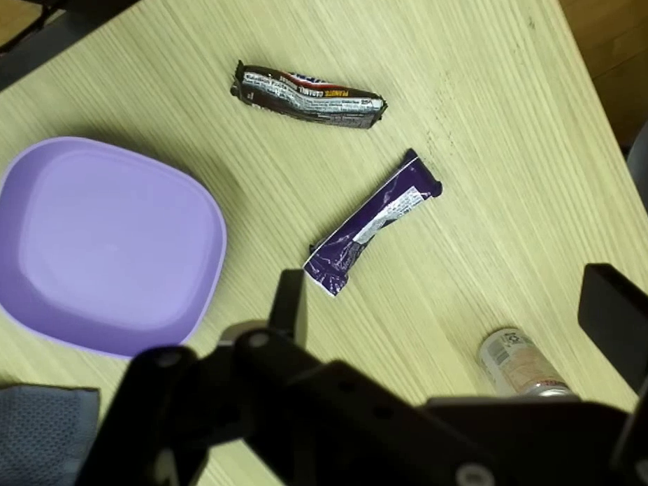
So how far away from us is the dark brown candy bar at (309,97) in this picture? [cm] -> 41.7 cm
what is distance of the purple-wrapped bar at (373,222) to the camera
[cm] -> 44.7 cm
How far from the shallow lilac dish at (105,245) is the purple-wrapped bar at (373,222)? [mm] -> 239 mm
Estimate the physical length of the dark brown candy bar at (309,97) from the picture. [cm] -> 12.2 cm
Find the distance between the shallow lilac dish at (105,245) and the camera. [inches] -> 17.9 in
